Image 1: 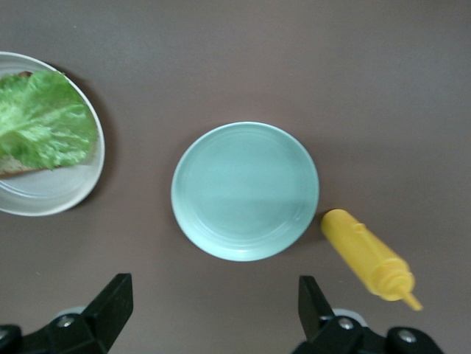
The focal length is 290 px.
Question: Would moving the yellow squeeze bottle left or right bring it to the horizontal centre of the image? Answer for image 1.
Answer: left

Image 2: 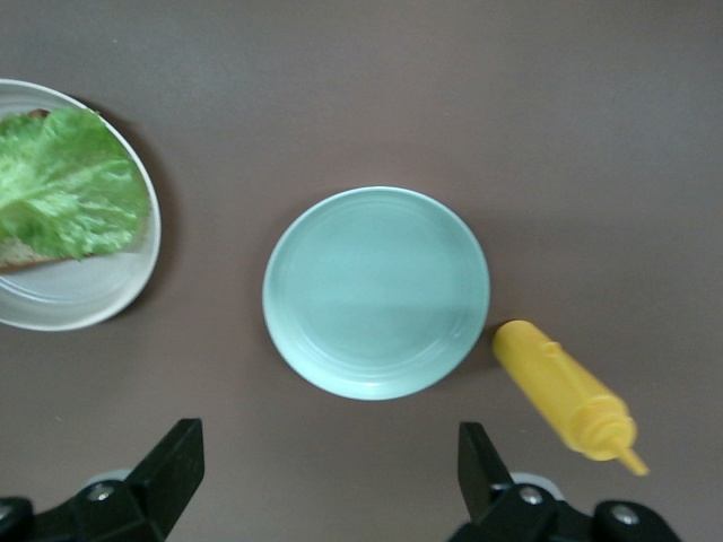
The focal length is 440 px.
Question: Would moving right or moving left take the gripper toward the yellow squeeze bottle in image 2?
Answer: right

